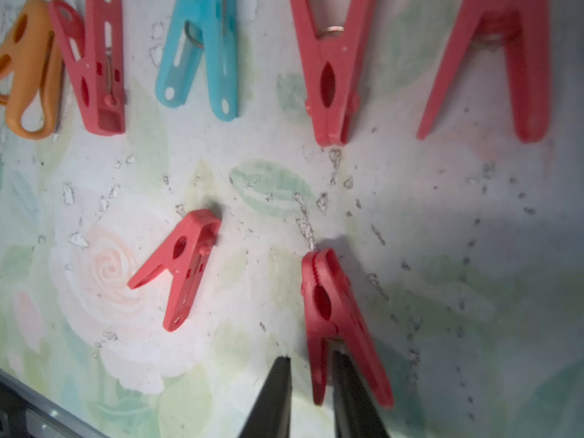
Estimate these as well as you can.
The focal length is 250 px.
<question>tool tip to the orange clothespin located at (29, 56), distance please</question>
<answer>17.5 cm</answer>
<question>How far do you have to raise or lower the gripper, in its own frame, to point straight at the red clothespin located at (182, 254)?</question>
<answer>up: 3.1 cm</answer>
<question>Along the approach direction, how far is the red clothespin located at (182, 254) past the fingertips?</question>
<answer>2.3 cm</answer>
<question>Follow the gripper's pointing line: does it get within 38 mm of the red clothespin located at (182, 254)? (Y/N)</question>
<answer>N</answer>
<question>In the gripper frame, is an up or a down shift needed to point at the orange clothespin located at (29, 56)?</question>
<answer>up</answer>
